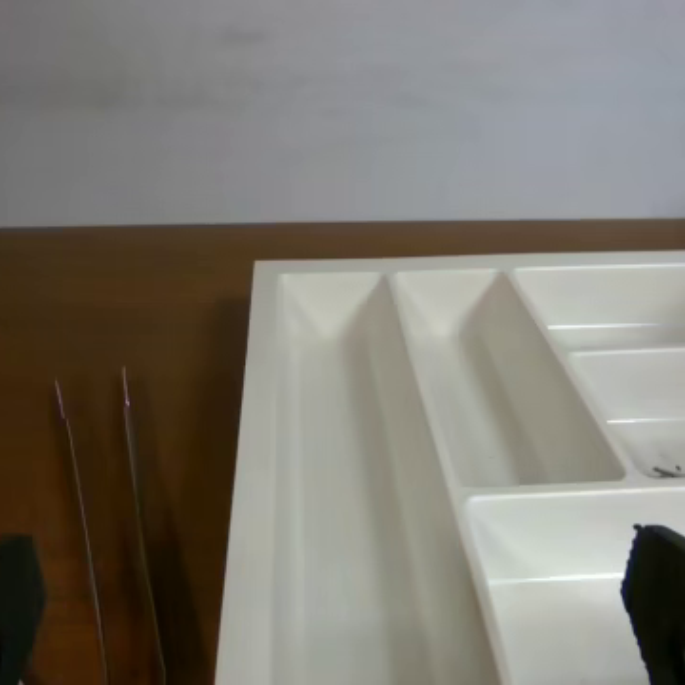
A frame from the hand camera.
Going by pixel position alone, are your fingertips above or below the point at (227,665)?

above

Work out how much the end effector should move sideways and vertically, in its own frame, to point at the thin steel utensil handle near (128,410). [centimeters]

12.8 centimeters left; 12.9 centimeters down

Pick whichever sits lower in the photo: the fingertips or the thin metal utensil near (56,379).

the fingertips

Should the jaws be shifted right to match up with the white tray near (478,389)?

yep

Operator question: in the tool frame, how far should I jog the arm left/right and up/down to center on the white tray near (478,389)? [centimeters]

8.7 centimeters right; 12.3 centimeters down

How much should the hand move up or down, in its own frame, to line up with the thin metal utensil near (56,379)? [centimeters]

12.4 centimeters down

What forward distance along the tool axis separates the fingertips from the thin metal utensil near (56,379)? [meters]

0.276 meters

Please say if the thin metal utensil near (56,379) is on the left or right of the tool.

left

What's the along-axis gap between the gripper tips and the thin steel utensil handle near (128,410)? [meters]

0.248 meters

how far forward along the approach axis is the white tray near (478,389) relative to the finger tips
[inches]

10.4 inches

